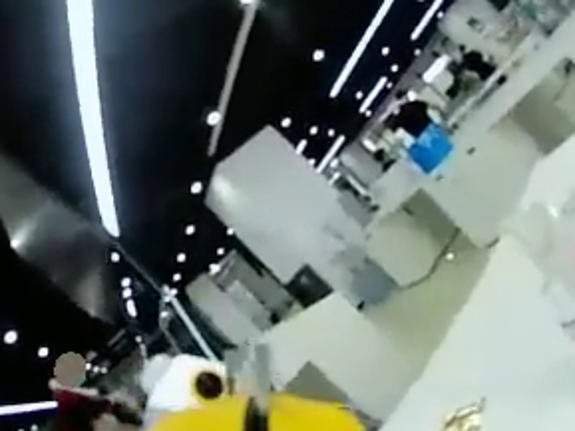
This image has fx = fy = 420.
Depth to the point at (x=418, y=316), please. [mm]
The camera is 3023 mm from the point at (x=418, y=316).

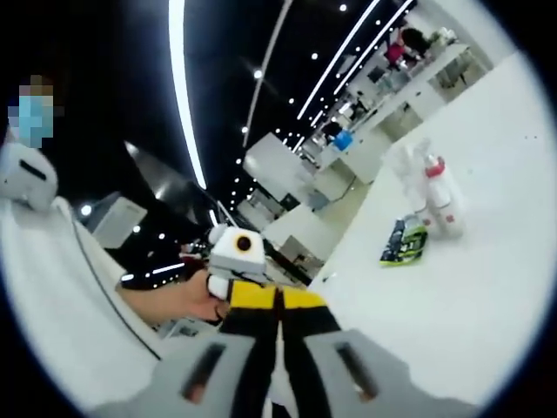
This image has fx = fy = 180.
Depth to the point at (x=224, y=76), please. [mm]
The camera is 2204 mm from the point at (x=224, y=76).

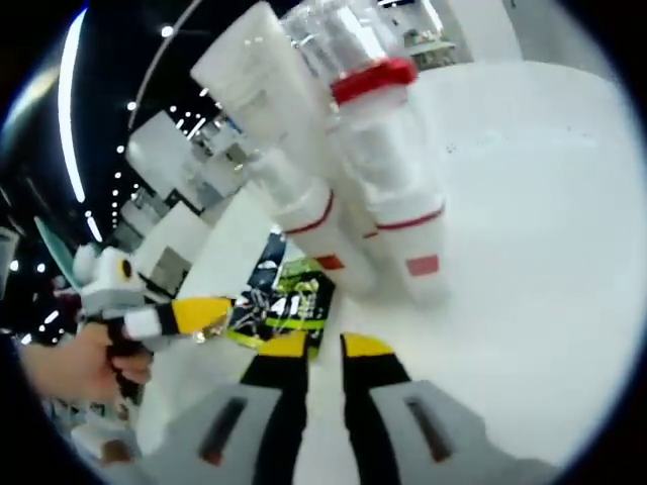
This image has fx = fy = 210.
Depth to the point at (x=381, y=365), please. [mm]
The camera is 76 mm from the point at (x=381, y=365).

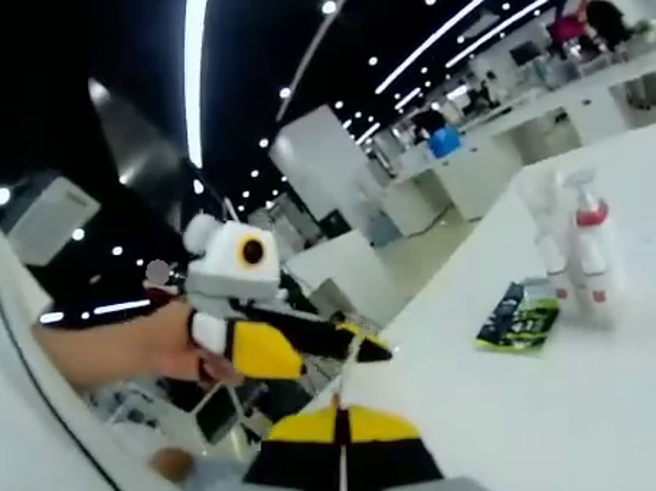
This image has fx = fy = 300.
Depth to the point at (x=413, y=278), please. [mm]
The camera is 2657 mm from the point at (x=413, y=278).

